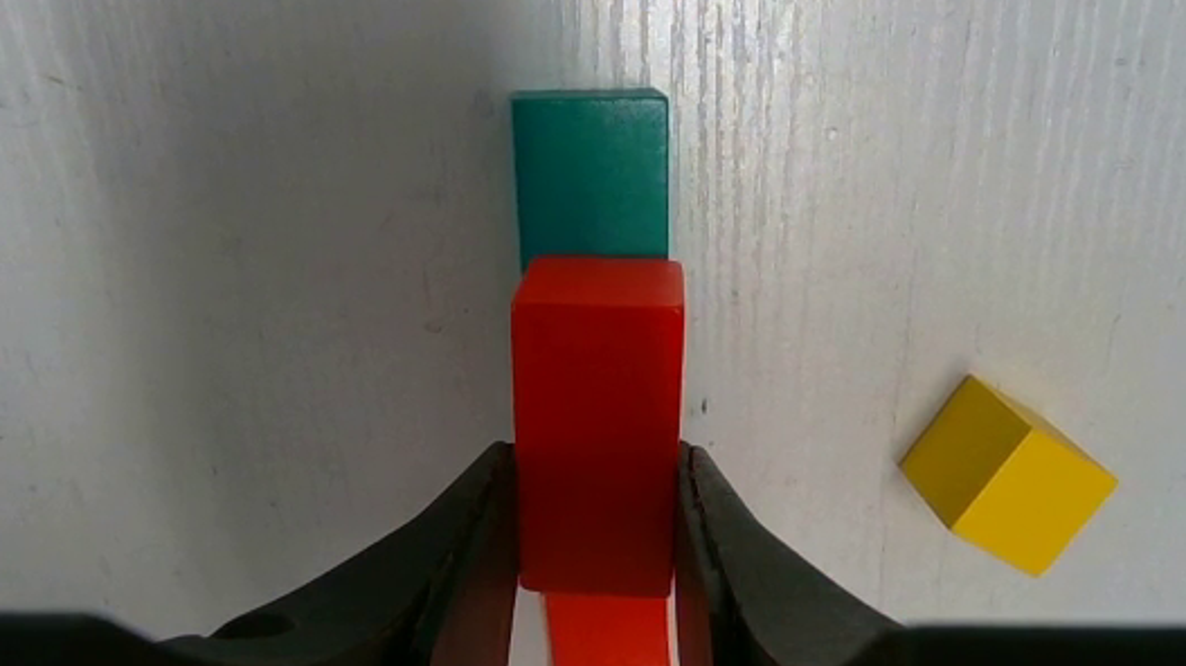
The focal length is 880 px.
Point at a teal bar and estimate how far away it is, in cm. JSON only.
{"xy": [590, 174], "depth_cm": 14.4}
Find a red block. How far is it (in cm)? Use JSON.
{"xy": [597, 417], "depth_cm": 13.1}
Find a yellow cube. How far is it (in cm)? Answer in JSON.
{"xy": [1007, 473], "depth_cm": 16.4}
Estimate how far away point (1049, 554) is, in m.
0.172
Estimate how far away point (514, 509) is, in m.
0.130
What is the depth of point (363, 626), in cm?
7.5
